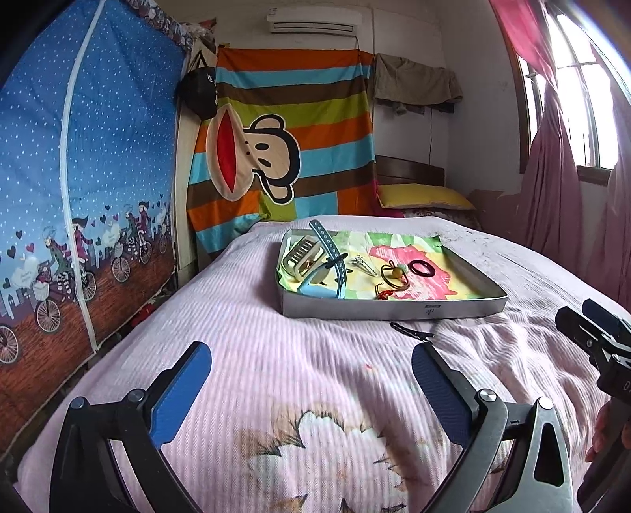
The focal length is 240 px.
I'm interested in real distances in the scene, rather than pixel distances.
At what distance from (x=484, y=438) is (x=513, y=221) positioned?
4.940 feet

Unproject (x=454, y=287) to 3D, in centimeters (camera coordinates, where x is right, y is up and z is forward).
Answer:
(24.7, -2.1, 36.8)

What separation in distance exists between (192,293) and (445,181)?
83.58 inches

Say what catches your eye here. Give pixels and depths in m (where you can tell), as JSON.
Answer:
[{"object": "small black clip", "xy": [410, 330], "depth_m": 0.260}, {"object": "blue wardrobe cover", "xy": [79, 178]}, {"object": "shallow grey tray", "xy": [394, 312], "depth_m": 0.271}, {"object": "black ring", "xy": [422, 269]}, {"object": "blue watch strap", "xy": [333, 257], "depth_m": 0.254}, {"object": "brass bangle", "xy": [392, 274]}]

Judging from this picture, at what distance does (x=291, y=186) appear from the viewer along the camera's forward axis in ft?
5.08

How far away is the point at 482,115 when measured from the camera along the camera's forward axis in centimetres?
112.7

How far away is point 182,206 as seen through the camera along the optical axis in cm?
125.8

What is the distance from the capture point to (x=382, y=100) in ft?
4.95

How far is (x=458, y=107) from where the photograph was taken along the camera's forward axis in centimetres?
138.4

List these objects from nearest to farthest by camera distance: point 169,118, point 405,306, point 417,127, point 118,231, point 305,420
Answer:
point 305,420 → point 405,306 → point 118,231 → point 169,118 → point 417,127

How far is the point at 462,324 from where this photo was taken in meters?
0.28

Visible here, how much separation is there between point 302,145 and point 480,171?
4.241 feet

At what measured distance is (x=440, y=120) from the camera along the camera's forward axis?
157.1 cm

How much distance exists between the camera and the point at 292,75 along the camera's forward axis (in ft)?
4.51

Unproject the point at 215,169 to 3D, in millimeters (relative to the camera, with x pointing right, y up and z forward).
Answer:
(-595, 653, 1310)

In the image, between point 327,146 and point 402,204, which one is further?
point 327,146

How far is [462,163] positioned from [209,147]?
1847mm

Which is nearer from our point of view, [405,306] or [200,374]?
[200,374]
